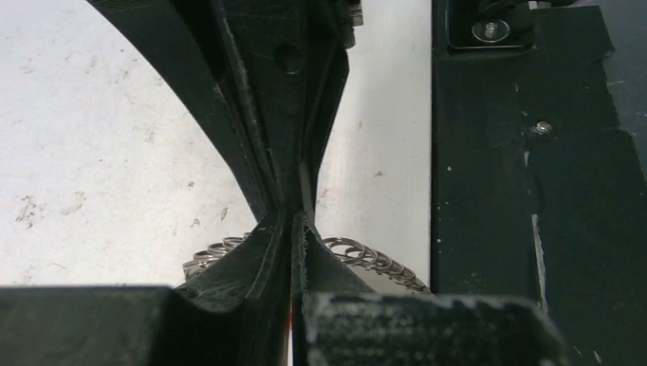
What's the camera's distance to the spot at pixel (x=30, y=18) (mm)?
524mm
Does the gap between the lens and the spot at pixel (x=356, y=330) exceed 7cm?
no
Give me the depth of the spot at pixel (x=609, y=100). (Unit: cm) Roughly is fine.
31cm
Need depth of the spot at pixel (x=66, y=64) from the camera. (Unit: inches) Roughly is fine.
18in
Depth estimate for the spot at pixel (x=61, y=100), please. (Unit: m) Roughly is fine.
0.43m
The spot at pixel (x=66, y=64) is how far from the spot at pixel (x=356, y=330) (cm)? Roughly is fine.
54cm
